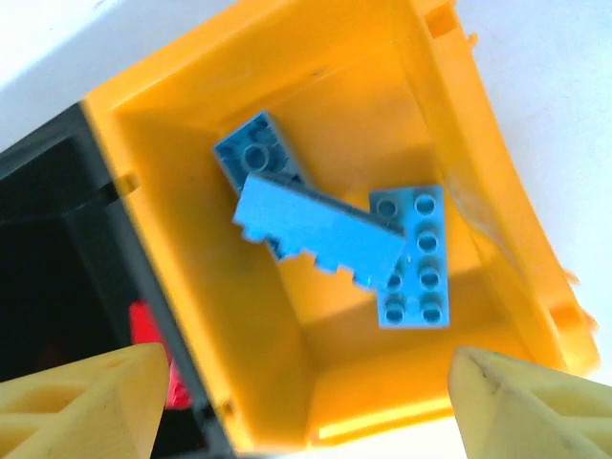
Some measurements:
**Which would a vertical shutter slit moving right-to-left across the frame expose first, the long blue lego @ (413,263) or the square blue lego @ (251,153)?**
The long blue lego

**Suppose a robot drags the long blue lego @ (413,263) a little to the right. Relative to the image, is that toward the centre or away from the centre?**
Away from the centre

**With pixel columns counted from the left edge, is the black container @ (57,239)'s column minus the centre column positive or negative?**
Negative

